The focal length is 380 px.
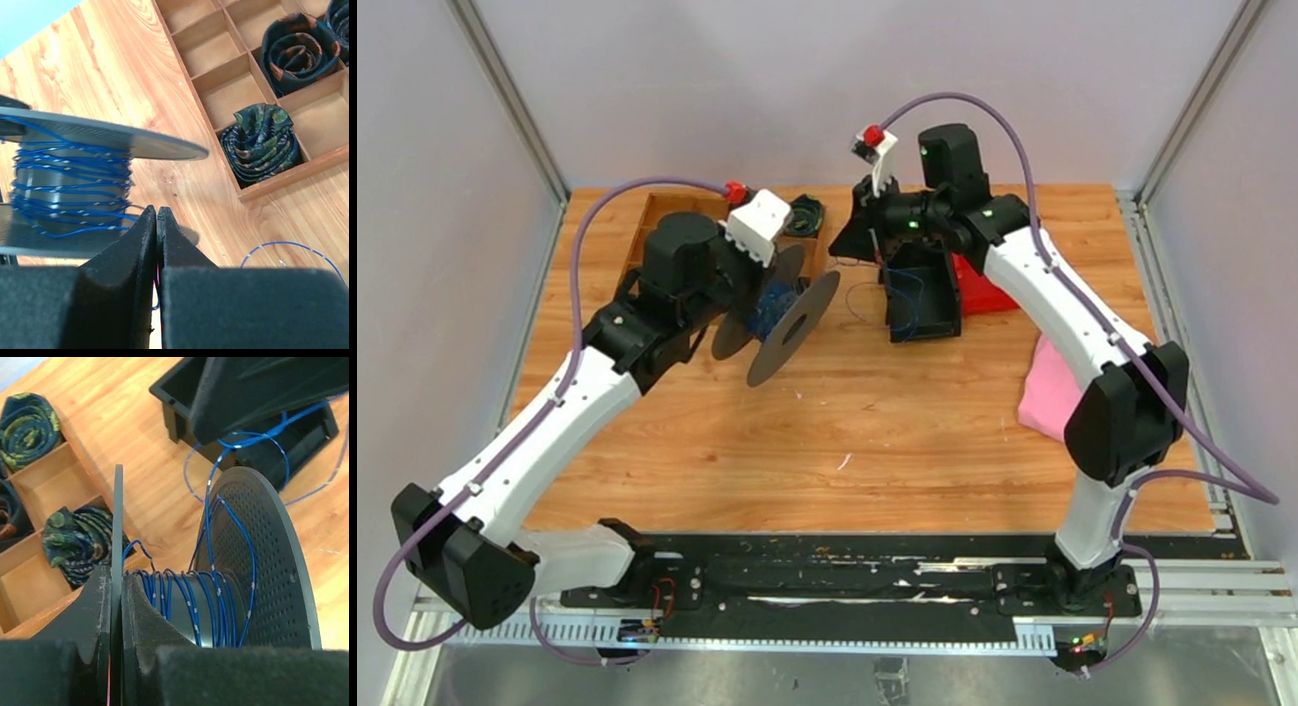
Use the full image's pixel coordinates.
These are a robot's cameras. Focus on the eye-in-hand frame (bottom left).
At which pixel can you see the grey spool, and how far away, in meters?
(262, 546), 0.165 meters

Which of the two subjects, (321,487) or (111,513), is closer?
(111,513)

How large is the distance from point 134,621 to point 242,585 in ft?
0.318

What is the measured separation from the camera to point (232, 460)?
16.41 inches

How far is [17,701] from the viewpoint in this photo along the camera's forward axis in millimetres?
29

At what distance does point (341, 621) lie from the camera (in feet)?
1.364

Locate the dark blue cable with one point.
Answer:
(194,615)

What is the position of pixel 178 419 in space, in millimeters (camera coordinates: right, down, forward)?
(4, -129, 445)

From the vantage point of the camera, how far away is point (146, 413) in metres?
0.515

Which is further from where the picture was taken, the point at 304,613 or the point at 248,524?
the point at 248,524

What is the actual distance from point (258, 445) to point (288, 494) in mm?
68

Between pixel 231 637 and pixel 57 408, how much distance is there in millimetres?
460

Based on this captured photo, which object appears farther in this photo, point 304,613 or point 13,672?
point 304,613

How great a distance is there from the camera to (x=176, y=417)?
43.9 cm

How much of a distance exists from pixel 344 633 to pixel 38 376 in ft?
1.720

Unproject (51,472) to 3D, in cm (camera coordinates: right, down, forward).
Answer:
(-16.0, -7.6, 47.6)

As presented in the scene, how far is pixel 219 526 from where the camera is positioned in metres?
0.212

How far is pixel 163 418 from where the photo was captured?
511 millimetres

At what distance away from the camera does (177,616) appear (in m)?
0.178
